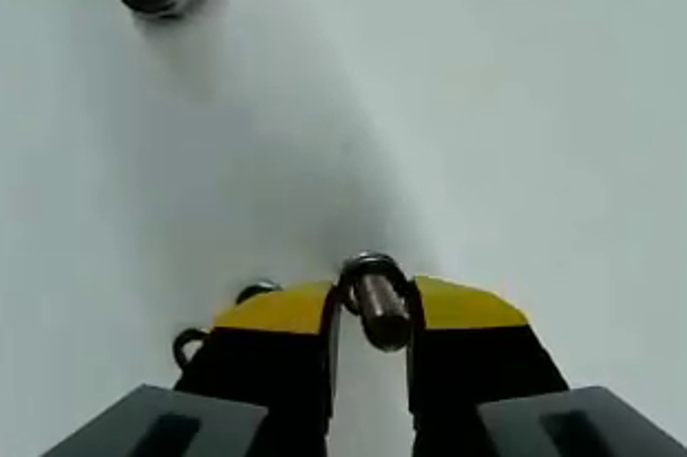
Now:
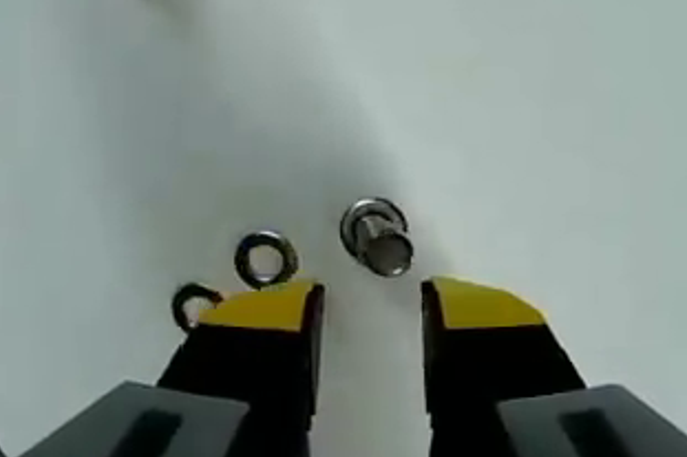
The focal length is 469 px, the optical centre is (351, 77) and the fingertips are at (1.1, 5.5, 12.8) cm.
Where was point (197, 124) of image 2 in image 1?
[204, 171]
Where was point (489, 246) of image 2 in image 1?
[490, 261]
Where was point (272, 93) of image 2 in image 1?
[281, 144]
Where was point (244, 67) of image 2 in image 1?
[252, 116]
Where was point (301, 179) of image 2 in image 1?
[305, 228]
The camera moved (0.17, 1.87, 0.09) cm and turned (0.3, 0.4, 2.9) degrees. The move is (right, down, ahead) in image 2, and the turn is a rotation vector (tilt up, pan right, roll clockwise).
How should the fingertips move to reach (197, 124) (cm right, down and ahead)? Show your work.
Match in image 1: (204, 171)
Lens distortion: small
Corrected for the turn = (204, 171) rotated by (-0.3, -0.4, -2.9) degrees = (205, 181)
Shift in y = 181 - 124 = 57 px
Pixels from centre = 181 - 77 = 104 px
Depth = (focal length · move down - pixels from centre · move ahead) / shift = (469 · 1.87 - 104 · 0.09) / 57 = (877.03 - 9.36) / 57 = 867.67 / 57 = 15.2 cm
Right of the camera ≈ -5.2 cm
Down from the camera ≈ 1.6 cm
Offset = (right, down, depth) - fingertips = (-5.2, 1.6, 15.2) - (1.1, 5.5, 12.8) = (-6.3, -3.9, 2.4) cm
Between the fingers? no
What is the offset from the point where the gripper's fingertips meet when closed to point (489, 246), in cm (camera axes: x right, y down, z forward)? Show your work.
Match in image 1: (490, 261)
Lens distortion: too large to triangulate
Depth ≈ 13.5 cm
Right of the camera ≈ 4.3 cm
Down from the camera ≈ 5.3 cm
Offset = (right, down, depth) - fingertips = (4.3, 5.3, 13.5) - (1.1, 5.5, 12.8) = (3.2, -0.2, 0.7) cm
Between the fingers? maybe
